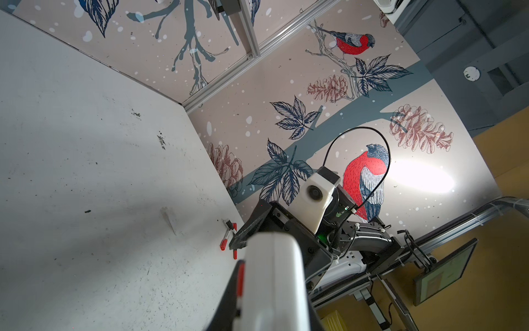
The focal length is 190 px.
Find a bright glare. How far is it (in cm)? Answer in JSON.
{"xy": [421, 178], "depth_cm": 73.4}
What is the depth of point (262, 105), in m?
0.858
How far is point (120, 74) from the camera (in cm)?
54.9
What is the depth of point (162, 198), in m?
0.441
